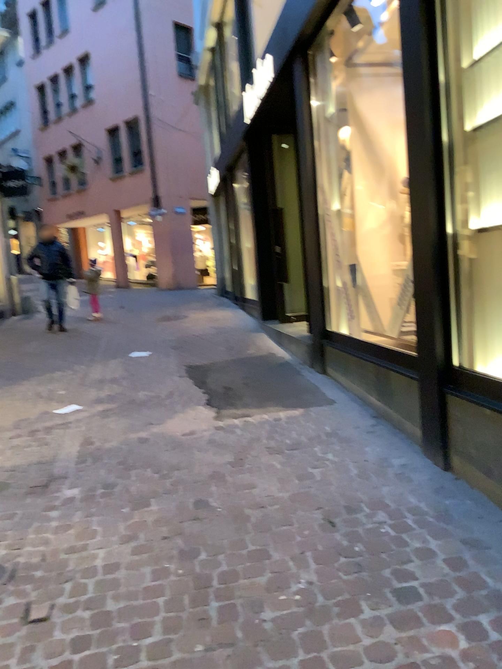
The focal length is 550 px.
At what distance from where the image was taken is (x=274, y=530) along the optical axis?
2473 millimetres

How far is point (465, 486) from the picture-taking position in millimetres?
2752

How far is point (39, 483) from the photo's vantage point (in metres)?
3.25

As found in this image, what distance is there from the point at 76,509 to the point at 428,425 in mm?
1887

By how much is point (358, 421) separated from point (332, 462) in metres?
0.78

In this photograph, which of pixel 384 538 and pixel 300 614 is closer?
pixel 300 614

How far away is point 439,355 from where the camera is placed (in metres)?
2.80

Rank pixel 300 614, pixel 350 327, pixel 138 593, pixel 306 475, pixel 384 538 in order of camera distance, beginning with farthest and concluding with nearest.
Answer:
pixel 350 327 > pixel 306 475 > pixel 384 538 > pixel 138 593 > pixel 300 614

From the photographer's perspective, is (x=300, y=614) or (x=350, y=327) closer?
(x=300, y=614)

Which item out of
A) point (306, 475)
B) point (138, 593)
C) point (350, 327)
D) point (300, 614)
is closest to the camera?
point (300, 614)

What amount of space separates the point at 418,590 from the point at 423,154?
2.00m

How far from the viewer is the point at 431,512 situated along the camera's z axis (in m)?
2.50

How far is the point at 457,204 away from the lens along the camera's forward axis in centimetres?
282

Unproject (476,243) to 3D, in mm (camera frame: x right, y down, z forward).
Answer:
(1130, -421, 2762)

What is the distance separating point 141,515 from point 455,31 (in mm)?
2896

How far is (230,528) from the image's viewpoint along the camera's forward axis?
2.53 m

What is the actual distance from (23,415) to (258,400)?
81.1 inches

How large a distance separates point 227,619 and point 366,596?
493 mm

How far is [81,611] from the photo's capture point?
6.62ft

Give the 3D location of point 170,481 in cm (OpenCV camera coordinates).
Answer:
(-45, 87, 311)

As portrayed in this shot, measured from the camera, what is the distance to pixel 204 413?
4.30 m

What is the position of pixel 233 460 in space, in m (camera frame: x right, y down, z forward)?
(-0.10, 0.80, 3.33)
